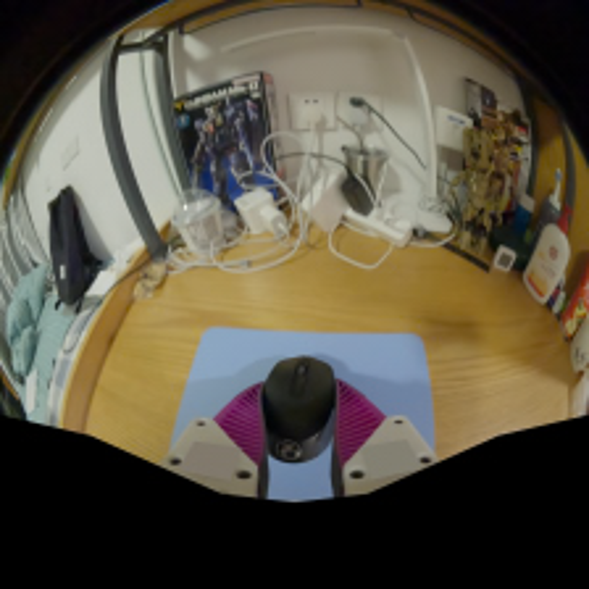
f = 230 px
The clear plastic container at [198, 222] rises 10.1 centimeters from the tabletop.
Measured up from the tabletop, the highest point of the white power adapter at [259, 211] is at 6.2 centimeters.
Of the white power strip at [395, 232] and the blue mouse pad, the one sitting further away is the white power strip.
